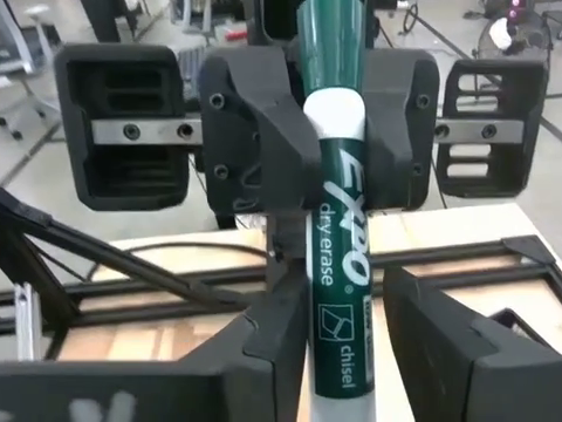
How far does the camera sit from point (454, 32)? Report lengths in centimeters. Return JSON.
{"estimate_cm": 362.7}
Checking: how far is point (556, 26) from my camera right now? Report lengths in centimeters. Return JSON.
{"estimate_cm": 355.6}
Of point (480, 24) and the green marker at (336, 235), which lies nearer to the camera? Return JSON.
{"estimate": "green marker at (336, 235)"}
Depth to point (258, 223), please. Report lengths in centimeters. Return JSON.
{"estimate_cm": 71.2}
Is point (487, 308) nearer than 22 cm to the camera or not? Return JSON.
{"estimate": false}
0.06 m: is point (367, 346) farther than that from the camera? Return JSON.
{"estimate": true}
